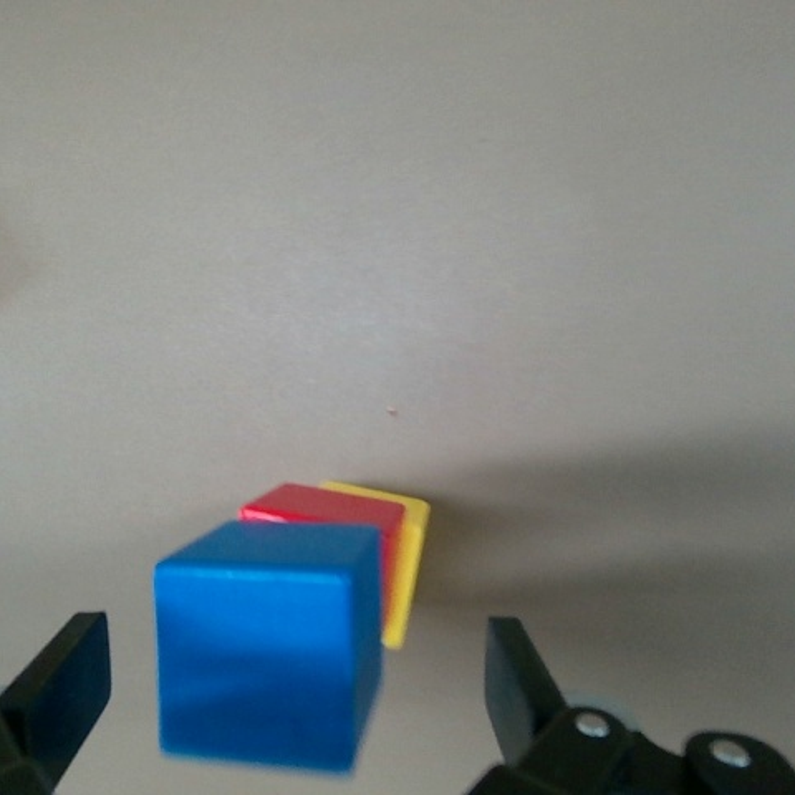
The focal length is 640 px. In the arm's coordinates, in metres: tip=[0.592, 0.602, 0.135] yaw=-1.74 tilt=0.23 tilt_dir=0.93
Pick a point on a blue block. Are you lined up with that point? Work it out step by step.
Blue block: pixel (259, 661)
Spot straight below the gripper: (304, 633)
Offset right in the image ≈ -0.002 m
Offset up in the image ≈ 0.004 m
Image right, in the arm's axes = (cos(yaw), sin(yaw)) = (cos(-1.74), sin(-1.74)) = (-0.168, -0.986)
Image up, in the arm's axes = (-sin(yaw), cos(yaw)) = (0.986, -0.168)
Move = offset right * image right + offset up * image up = -0.002 * (-0.168, -0.986) + 0.004 * (0.986, -0.168) = (0.004, 0.001) m
New position = tip + move = (0.592, 0.602) + (0.004, 0.001) = (0.596, 0.603) m
Distance to move = sqrt(0.004^2 + 0.001^2) = 0.004 m
Lined up (within 0.02 m)? 0.004 < 0.02, so yes
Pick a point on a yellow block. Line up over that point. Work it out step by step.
Yellow block: pixel (408, 563)
Spot straight below the gripper: (304, 633)
Offset right in the image ≈ 0.016 m
Offset up in the image ≈ -0.006 m, after correcting for the viewing angle (in raw pixels, the point is above the landing spot)
Image right, in the arm's axes = (cos(yaw), sin(yaw)) = (cos(-1.74), sin(-1.74)) = (-0.168, -0.986)
Image up, in the arm's axes = (-sin(yaw), cos(yaw)) = (0.986, -0.168)
Move = offset right * image right + offset up * image up = 0.016 * (-0.168, -0.986) + (-0.006) * (0.986, -0.168) = (-0.009, -0.015) m
New position = tip + move = (0.592, 0.602) + (-0.009, -0.015) = (0.583, 0.587) m
Distance to move = sqrt((-0.009)^2 + (-0.015)^2) = 0.017 m
Lined up already (within 0.02 m)? 0.017 < 0.02, so yes
